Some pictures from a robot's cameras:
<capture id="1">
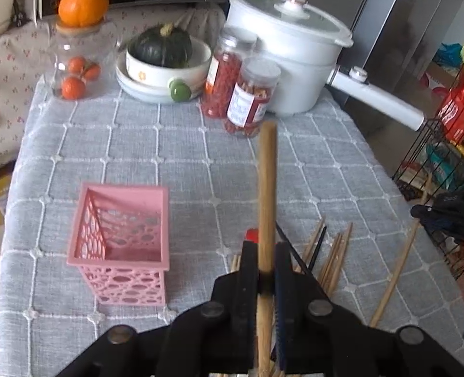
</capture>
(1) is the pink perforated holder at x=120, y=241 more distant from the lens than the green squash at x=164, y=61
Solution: no
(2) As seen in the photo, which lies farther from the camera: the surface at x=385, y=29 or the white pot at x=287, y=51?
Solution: the surface at x=385, y=29
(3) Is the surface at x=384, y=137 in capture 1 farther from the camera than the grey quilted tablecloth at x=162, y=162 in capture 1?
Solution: yes
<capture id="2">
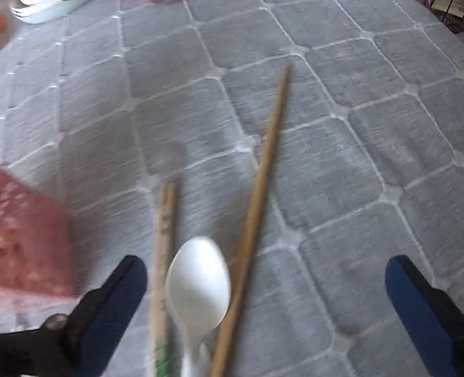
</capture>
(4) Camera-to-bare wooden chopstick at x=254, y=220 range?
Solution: around 17.4 cm
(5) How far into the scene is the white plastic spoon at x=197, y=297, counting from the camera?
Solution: around 15.7 cm
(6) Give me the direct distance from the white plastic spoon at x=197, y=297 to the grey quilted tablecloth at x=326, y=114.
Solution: around 14.9 cm
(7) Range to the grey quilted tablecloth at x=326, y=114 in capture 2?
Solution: around 19.9 cm
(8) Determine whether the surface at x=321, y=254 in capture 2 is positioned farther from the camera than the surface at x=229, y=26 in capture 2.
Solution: no
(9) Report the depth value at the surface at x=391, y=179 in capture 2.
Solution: around 17.5 cm
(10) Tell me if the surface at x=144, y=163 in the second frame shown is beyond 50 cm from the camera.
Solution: no
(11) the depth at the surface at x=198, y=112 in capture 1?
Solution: around 48.6 cm
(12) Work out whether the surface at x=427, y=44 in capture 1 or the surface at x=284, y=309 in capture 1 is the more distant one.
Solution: the surface at x=427, y=44 in capture 1
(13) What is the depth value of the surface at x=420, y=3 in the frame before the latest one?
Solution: around 57.1 cm
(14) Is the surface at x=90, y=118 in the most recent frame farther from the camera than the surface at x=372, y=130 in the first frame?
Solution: no
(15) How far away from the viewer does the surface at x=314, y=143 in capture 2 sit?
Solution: around 19.1 cm
